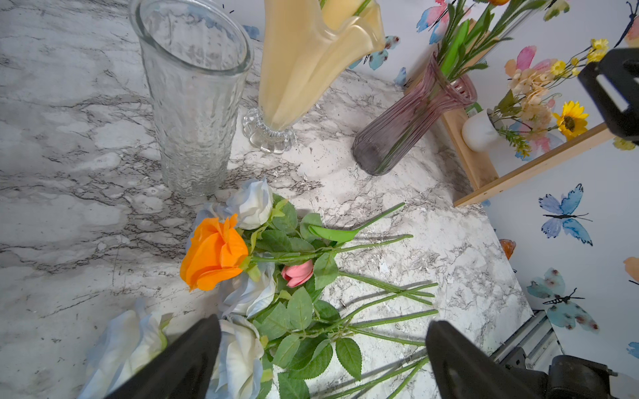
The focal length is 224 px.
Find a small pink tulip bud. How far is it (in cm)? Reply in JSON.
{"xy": [297, 273], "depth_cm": 25.5}
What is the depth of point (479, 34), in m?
0.29
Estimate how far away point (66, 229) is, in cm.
23.3
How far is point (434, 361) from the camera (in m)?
0.09
